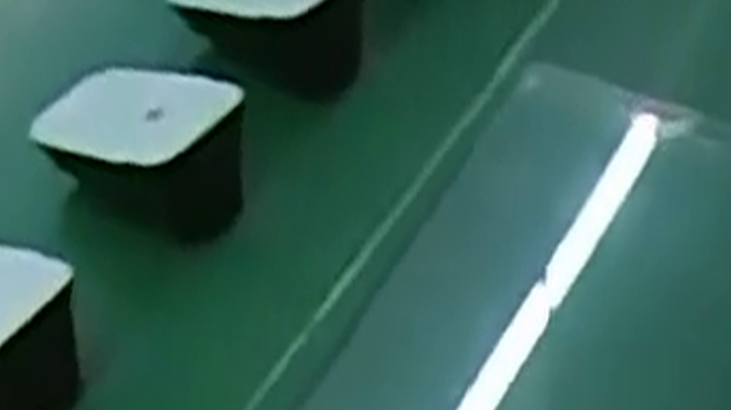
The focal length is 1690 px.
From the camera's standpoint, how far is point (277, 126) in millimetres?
650

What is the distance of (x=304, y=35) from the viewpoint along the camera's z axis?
1.907 ft

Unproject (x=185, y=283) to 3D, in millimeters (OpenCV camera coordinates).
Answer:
(-60, 26, 562)

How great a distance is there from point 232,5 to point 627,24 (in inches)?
5.58

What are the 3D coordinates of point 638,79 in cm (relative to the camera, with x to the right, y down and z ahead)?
(9.3, -4.3, 57.7)

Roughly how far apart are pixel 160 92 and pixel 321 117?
0.348 feet

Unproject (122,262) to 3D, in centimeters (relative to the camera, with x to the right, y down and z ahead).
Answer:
(-8.0, 1.9, 55.4)

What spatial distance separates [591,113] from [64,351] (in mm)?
220

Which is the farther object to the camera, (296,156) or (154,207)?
(296,156)

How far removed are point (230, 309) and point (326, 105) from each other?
106mm

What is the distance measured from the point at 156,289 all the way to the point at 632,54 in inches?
6.91

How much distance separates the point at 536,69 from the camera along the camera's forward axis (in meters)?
0.587

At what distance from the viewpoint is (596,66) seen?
0.579 meters

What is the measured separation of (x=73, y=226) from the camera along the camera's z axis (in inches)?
22.27

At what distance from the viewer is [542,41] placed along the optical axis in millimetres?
569

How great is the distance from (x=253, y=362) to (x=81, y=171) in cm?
8.9

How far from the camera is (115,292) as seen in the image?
55.5 cm

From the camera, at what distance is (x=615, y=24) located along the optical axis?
0.538 meters

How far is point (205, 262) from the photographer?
0.560 metres
